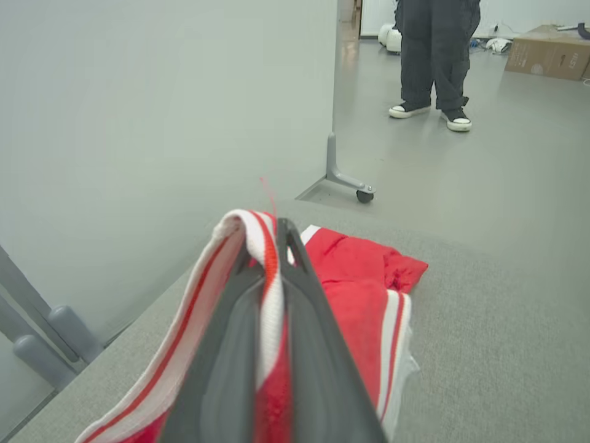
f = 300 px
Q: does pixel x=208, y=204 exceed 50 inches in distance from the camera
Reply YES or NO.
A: NO
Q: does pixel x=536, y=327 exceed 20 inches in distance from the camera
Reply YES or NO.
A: NO
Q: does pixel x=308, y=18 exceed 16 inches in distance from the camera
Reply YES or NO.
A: YES
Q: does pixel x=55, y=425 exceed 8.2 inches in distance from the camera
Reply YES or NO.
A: YES
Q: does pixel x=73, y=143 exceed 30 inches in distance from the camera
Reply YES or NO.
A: NO
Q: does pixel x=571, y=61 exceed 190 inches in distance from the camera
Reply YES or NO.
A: NO
